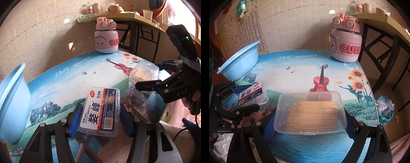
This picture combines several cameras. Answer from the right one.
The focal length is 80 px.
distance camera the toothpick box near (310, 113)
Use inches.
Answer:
~3.8 inches
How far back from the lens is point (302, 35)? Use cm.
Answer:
~63.6 centimeters
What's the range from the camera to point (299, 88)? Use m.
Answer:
~0.159 meters
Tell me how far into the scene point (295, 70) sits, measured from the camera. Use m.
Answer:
~0.205 meters
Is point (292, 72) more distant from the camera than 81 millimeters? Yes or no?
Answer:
yes
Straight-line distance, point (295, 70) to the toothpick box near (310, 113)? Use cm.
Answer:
~14.0 centimeters
